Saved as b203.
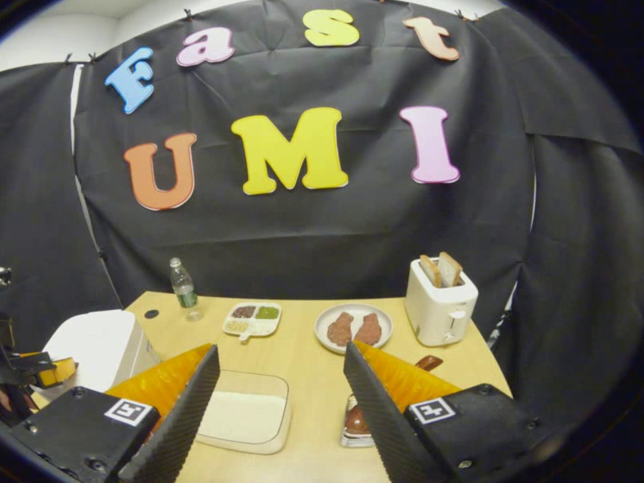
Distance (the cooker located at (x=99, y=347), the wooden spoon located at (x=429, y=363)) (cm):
57.3
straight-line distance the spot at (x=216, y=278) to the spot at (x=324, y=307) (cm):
44.8
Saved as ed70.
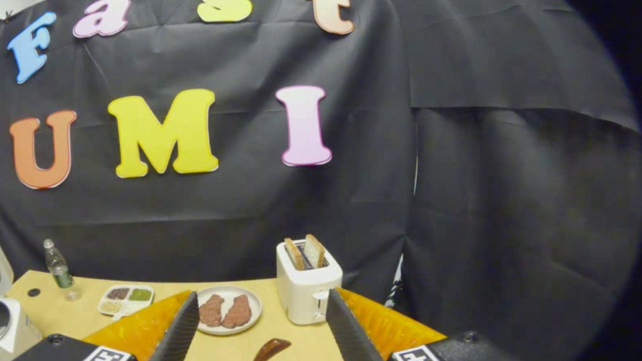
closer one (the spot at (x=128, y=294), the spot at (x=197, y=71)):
spot at (x=128, y=294)
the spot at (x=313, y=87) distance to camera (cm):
87.2
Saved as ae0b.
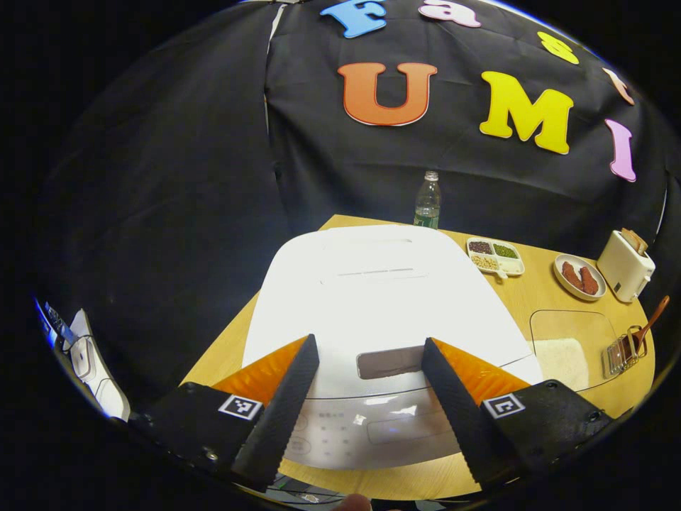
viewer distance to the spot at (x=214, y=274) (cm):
67.7
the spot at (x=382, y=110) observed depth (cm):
54.3
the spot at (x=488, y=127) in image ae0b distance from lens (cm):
45.3
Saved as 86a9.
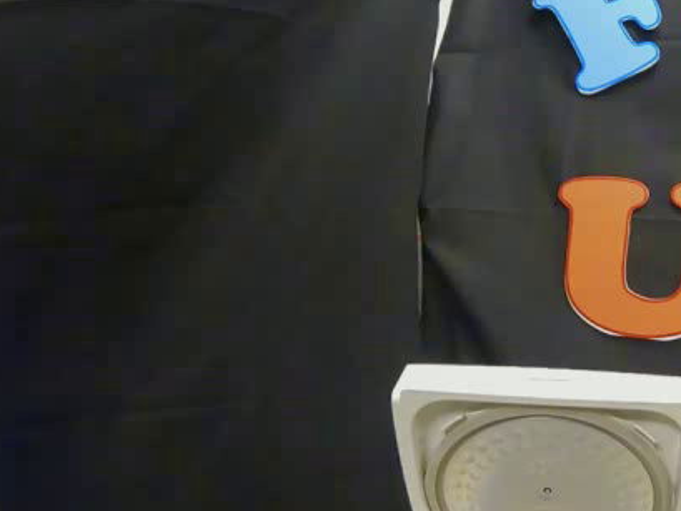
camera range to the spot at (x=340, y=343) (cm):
89.5
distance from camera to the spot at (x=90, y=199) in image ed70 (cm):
61.8
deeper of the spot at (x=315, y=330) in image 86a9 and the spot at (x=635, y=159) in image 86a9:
spot at (x=315, y=330) in image 86a9
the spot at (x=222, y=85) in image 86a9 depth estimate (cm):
83.0
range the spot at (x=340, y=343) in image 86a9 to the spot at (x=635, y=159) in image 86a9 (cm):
59.2
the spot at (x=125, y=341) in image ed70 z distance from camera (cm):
6.2
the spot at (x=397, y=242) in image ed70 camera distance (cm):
109.7
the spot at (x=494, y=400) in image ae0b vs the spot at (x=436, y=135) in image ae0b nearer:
spot at (x=494, y=400) in image ae0b
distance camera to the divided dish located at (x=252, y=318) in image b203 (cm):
69.7
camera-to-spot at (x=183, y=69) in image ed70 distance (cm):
70.3
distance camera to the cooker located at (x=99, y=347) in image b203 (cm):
29.7
